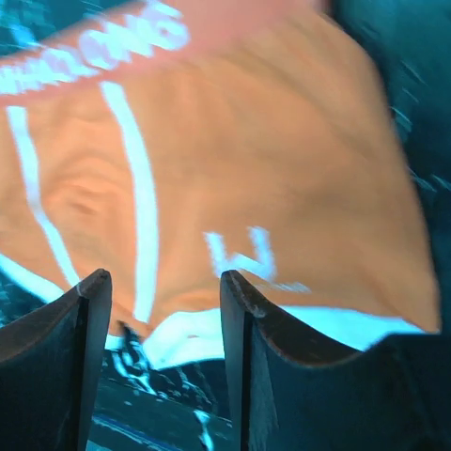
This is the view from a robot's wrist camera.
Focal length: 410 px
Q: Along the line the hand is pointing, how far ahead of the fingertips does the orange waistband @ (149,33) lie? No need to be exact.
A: Estimated 12 cm.
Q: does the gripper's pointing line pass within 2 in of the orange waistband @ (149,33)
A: yes
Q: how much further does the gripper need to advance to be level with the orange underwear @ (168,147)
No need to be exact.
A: 9 cm or so.
